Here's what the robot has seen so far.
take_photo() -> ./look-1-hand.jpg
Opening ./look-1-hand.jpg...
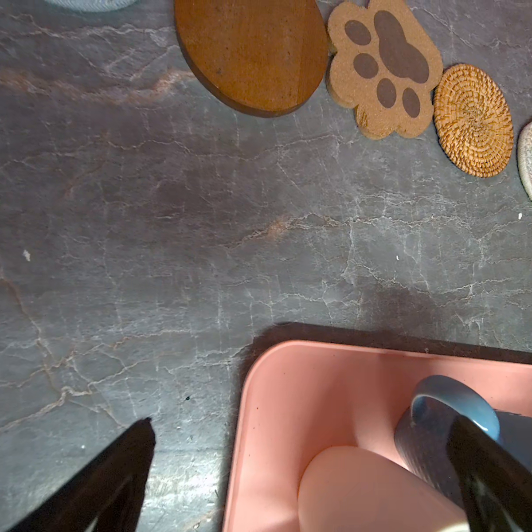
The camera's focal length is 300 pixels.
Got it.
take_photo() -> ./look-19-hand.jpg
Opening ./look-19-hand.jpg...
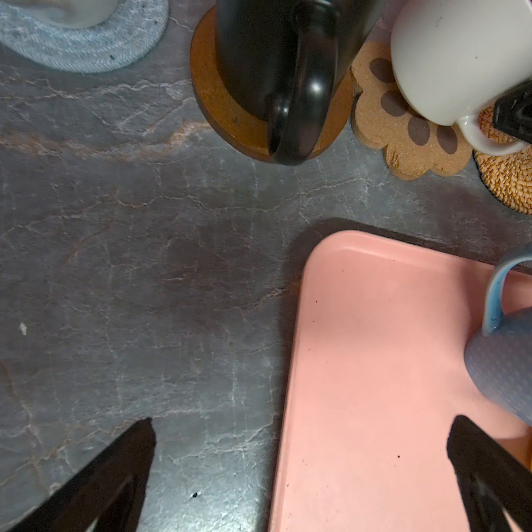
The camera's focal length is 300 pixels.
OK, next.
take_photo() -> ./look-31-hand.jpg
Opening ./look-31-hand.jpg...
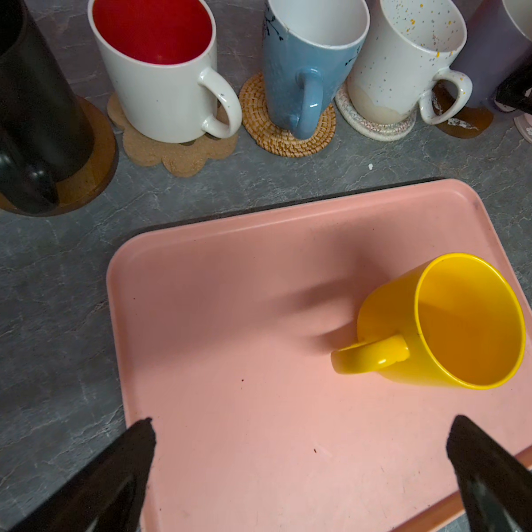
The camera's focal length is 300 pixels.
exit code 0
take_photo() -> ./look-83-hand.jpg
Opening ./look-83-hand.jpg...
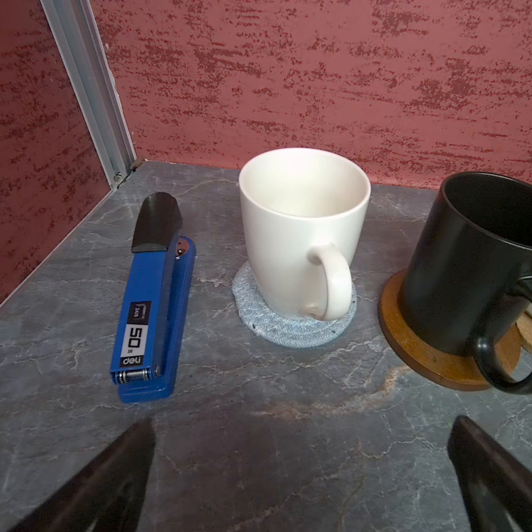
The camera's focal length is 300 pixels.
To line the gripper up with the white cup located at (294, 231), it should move 2 millimetres left and 29 millimetres up.
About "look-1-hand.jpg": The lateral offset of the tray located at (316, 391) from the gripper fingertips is 13 millimetres right.
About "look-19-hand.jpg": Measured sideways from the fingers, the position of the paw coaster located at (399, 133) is 76 millimetres right.
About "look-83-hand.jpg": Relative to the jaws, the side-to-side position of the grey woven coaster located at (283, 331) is 11 millimetres left.
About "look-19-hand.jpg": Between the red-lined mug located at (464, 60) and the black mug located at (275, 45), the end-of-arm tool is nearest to the black mug.
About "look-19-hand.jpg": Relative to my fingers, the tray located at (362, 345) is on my right.
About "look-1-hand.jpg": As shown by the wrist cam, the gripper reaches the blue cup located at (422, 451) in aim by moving down.
